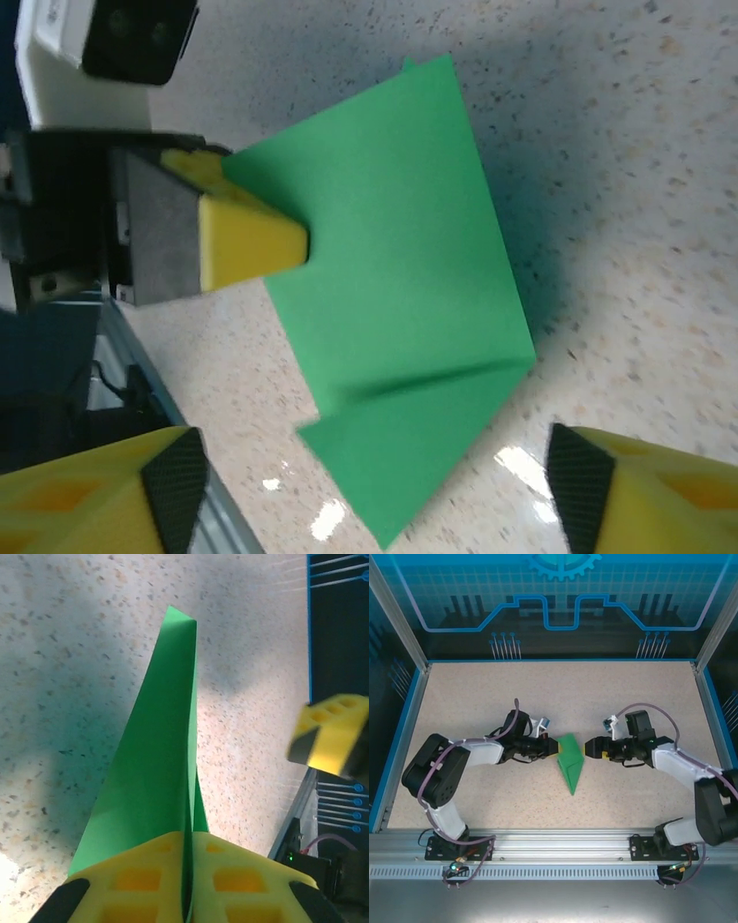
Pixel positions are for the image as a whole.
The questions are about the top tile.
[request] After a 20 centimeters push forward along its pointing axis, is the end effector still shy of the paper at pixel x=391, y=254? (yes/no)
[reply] no
